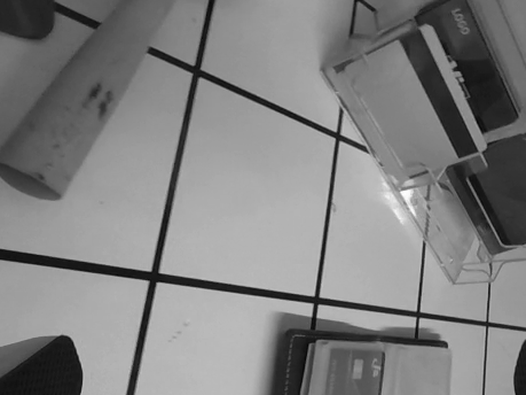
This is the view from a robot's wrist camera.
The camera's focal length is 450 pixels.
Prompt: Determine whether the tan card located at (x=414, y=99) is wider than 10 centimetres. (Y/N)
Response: N

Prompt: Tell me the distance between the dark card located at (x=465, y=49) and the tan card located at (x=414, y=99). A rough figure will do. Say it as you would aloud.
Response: Four centimetres

